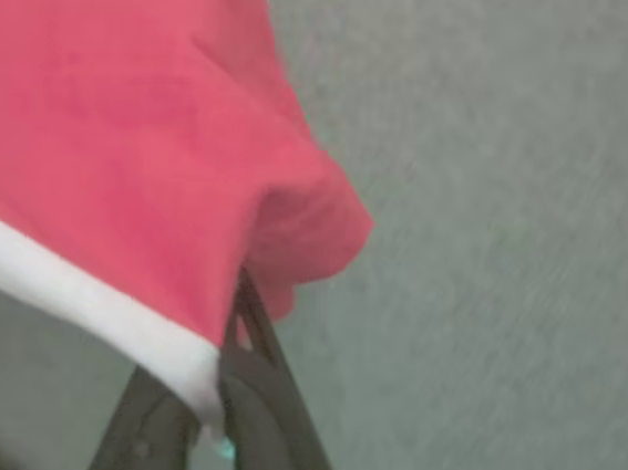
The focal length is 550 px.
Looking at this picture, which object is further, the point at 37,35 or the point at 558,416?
the point at 558,416

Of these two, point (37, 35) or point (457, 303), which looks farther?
point (457, 303)

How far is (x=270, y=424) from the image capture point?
71 mm

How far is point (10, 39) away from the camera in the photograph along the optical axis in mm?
162

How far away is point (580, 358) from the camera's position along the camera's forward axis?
205 millimetres

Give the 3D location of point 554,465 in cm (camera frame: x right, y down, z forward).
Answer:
(8.0, 7.9, 20.2)

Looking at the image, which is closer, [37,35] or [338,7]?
[37,35]

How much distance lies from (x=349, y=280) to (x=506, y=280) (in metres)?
0.053

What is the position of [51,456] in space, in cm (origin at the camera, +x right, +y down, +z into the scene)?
(-9.9, 8.5, 19.1)

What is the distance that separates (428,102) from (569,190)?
0.188ft

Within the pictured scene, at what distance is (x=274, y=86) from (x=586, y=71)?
0.112m

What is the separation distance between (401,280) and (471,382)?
1.65 inches

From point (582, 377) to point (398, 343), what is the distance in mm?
63

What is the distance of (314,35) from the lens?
0.649ft

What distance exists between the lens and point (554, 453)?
20.2 centimetres

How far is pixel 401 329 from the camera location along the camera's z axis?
197 mm

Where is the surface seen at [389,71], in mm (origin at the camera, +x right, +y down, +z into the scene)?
(25, -58, 201)

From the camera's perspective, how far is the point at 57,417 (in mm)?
190

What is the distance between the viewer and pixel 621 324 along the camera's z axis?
8.15 inches

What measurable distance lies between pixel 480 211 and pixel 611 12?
8.8 cm

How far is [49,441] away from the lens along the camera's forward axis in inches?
7.51
